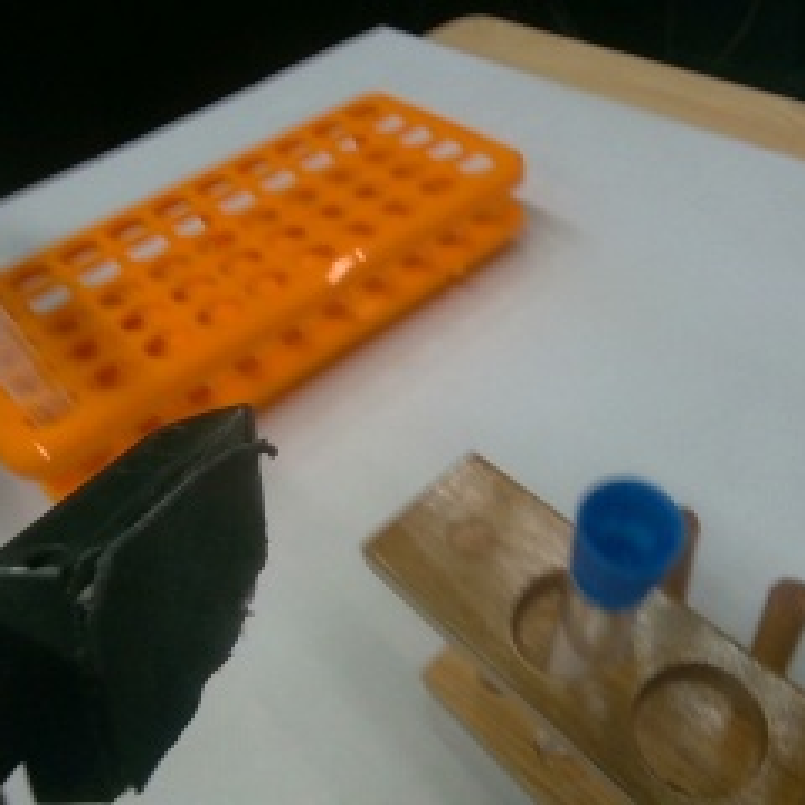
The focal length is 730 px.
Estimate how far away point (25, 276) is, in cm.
31.5
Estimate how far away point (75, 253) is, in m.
0.33
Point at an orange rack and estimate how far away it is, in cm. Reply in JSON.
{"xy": [186, 310], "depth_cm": 28.4}
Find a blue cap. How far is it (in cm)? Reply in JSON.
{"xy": [632, 518], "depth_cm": 11.2}
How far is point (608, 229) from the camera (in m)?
0.37
